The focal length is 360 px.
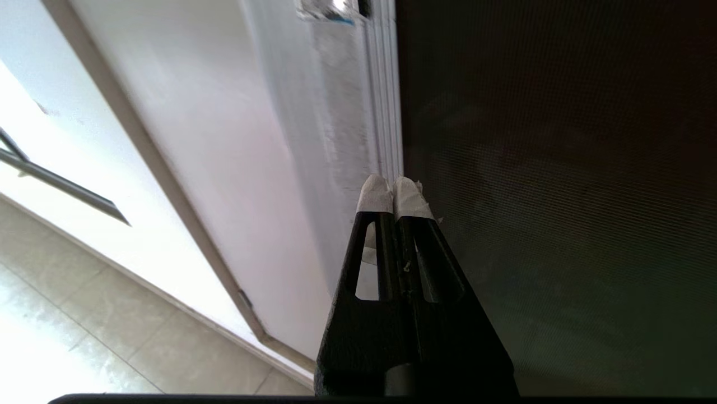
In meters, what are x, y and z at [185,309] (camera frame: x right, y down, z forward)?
(-0.791, 0.485, 1.655)

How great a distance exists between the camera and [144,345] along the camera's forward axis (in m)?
1.605

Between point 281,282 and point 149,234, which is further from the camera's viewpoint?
point 149,234

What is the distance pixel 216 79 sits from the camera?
0.533 m

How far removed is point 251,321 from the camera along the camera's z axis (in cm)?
127.4

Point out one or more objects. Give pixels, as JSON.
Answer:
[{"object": "glass", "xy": [559, 197]}]

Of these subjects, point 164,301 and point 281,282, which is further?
point 164,301

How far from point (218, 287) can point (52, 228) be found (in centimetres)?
178.5

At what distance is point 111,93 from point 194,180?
22.5 centimetres

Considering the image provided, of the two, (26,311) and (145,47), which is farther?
(26,311)

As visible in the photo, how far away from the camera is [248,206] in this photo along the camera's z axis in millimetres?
745

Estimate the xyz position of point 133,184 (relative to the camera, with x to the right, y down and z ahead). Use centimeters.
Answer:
(-58.2, -4.7, 93.9)

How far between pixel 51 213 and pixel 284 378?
1618 mm

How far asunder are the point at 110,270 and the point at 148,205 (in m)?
1.273

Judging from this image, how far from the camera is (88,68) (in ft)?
2.210

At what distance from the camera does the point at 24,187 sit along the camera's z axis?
75.68 inches

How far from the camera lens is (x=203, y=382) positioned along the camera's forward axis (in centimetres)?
145.2

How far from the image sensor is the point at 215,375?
1.467 meters
